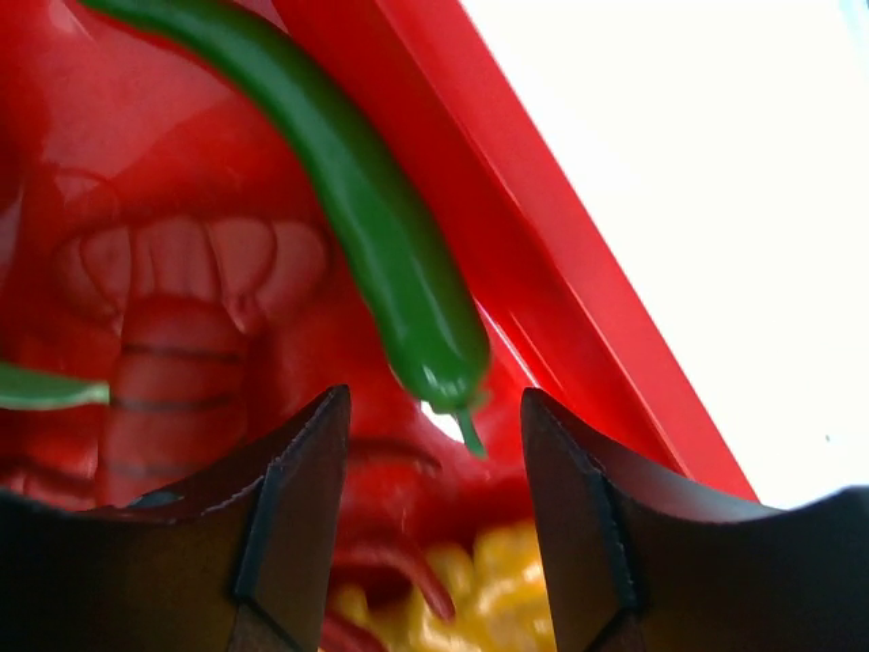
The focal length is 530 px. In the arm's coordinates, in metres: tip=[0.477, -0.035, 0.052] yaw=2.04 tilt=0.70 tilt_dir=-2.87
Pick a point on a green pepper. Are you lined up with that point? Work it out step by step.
Green pepper: pixel (409, 279)
Going straight down, the gripper lands at: (433, 401)
Gap right in the picture ≈ -0.006 m
Gap up in the picture ≈ 0.034 m
Picture right, in the arm's axes = (cos(yaw), sin(yaw)) = (cos(2.04), sin(2.04)) = (-0.452, 0.892)
Picture up, in the arm's axes = (-sin(yaw), cos(yaw)) = (-0.892, -0.452)
Move = gap right × picture right + gap up × picture up = -0.006 × (-0.452, 0.892) + 0.034 × (-0.892, -0.452) = (-0.028, -0.021) m
New position = tip + move = (0.477, -0.035) + (-0.028, -0.021) = (0.449, -0.056) m
Distance to move = √((-0.028)² + (-0.021)²) = 0.035 m
Lined up (within 0.02 m)? 0.035 ≥ 0.02, so no
